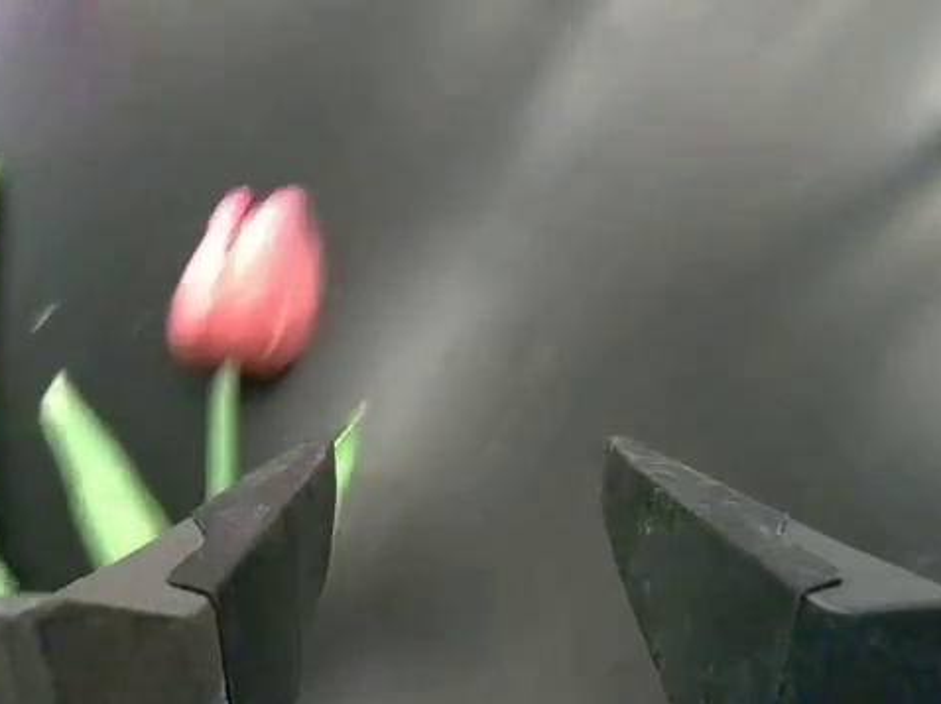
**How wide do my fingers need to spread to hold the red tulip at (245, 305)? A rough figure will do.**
3 cm

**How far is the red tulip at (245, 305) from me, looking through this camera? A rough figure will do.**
16 cm

